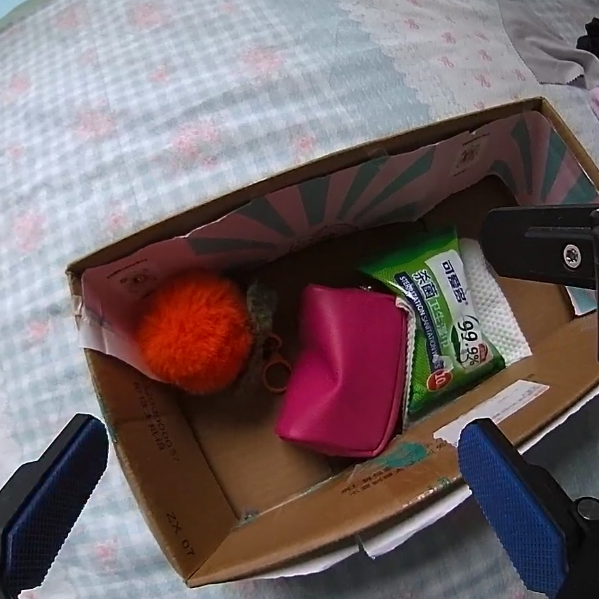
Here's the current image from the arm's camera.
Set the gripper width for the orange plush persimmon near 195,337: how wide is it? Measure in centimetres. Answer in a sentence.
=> The physical width of the orange plush persimmon near 195,337 comes out to 6.6 cm.
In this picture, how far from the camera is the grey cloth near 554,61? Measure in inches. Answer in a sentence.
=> In this image, the depth of the grey cloth near 554,61 is roughly 13.1 in.
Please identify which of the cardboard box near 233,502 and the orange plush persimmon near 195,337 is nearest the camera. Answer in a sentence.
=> Of the two, the cardboard box near 233,502 and the orange plush persimmon near 195,337, the one nearest the camera is the orange plush persimmon.
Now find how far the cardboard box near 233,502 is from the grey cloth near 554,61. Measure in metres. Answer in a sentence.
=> As the crow flies, the grey cloth near 554,61 to the cardboard box near 233,502 is 0.523 m.
